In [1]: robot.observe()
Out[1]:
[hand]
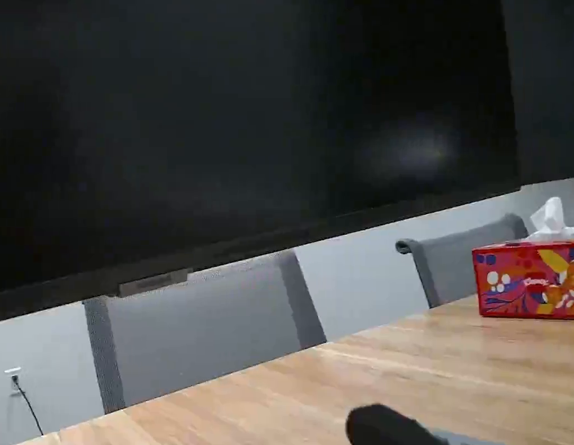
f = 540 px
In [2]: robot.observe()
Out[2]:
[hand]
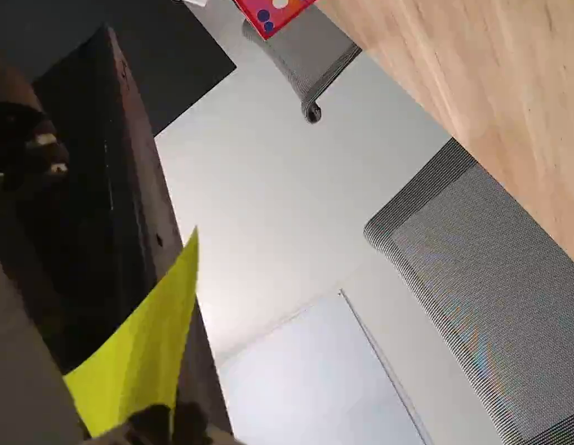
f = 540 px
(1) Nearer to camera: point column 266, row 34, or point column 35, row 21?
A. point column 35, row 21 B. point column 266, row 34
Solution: B
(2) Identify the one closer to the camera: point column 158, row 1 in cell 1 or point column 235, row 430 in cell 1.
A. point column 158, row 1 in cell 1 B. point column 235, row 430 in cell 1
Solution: A
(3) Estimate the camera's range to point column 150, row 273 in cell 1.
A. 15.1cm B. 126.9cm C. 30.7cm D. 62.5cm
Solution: C
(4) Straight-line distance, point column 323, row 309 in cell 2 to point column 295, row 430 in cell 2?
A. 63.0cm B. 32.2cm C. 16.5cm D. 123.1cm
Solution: A
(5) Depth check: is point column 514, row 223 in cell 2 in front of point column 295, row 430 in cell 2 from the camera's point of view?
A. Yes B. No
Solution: A
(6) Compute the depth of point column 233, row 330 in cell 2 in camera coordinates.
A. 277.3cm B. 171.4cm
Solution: A
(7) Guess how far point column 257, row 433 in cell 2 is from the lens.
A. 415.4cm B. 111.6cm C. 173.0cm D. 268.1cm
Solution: D
